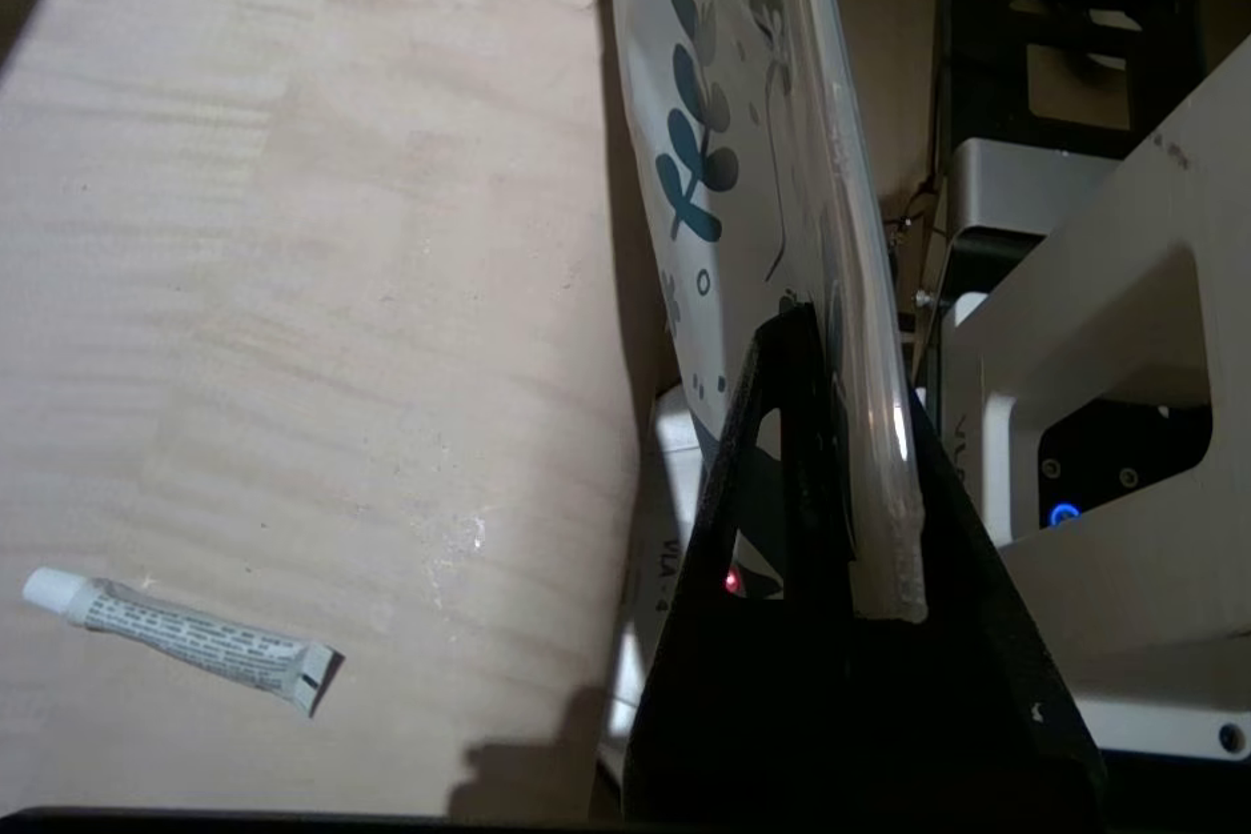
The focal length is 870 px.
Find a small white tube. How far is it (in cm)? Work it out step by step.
Position in the image: (187, 641)
Edges: (35, 571), (328, 685)
Apparent span = sqrt((328 - 35)**2 + (685 - 571)**2) = 314 px
Actual span ~ 7.3 cm
Depth = focal length * actual span / apparent span = 870 * 7.3 / 314 = 20.2 cm
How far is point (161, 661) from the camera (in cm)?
21.4
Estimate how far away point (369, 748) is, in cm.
21.7
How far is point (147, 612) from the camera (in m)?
0.207
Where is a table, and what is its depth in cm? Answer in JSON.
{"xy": [288, 275], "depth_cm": 25.3}
